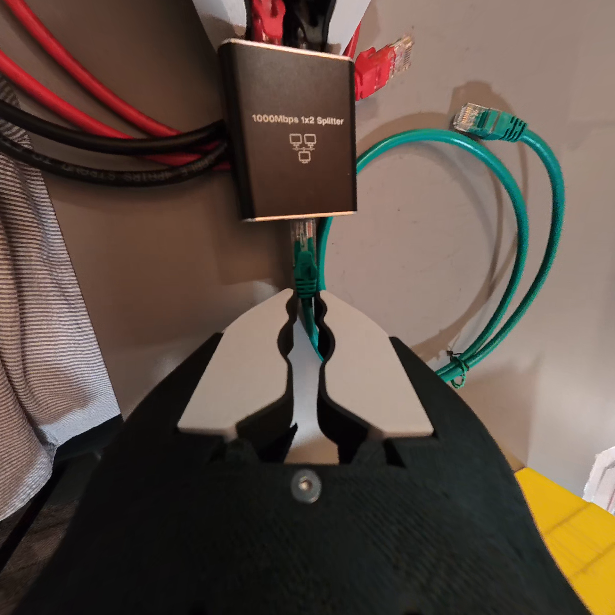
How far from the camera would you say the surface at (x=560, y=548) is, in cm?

21 centimetres

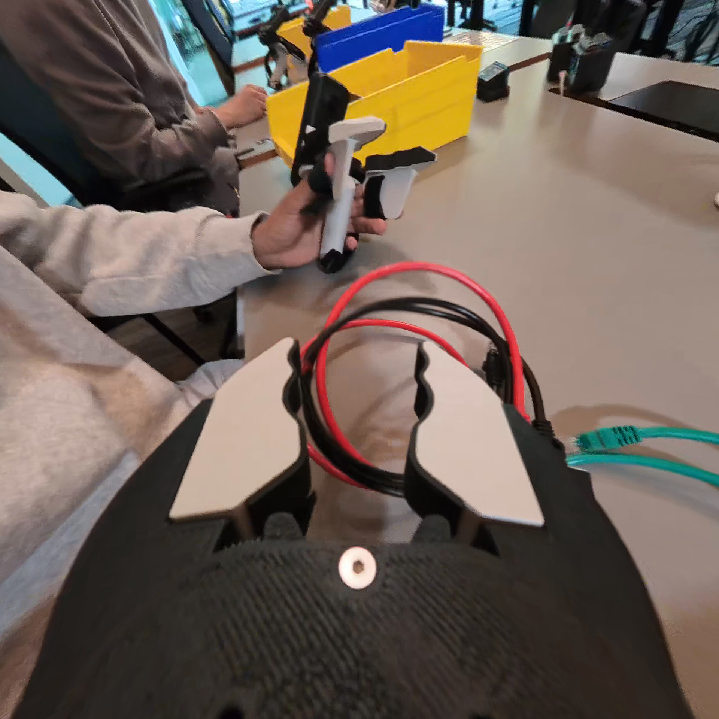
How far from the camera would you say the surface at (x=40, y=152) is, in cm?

69 centimetres

